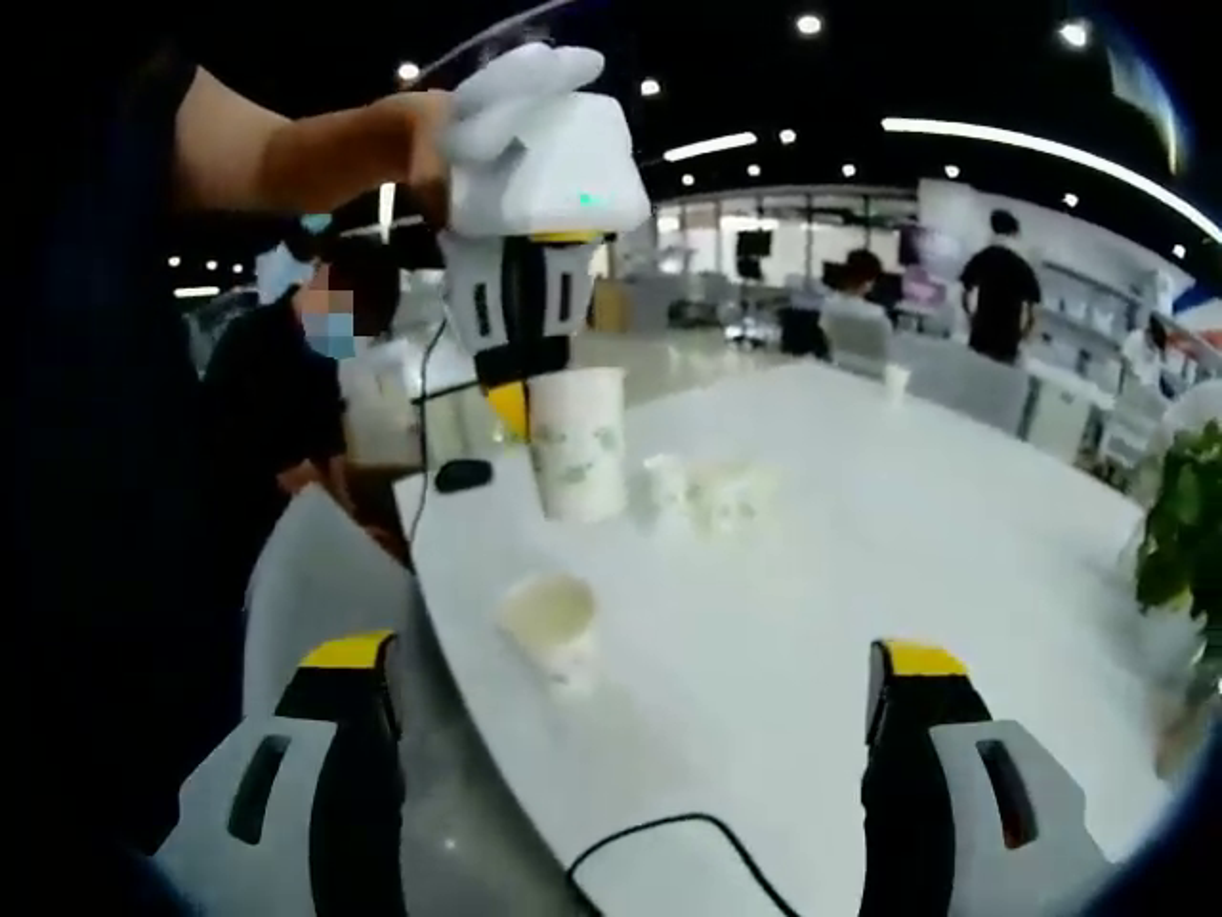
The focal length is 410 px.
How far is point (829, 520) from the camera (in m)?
0.459
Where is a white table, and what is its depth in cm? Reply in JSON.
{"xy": [917, 554], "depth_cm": 38.4}
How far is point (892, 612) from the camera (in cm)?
31.8
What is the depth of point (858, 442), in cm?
65.0
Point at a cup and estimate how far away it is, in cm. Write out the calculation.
Location: (577, 444)
Endpoints: (529, 446), (623, 443)
Span in pixels = sqrt((623 - 529)^2 + (446 - 443)^2) = 94 px
Real span ≈ 7.3 cm
Distance = focal length * real span / span in pixels = 410 * 7.3 / 94 = 31.8 cm
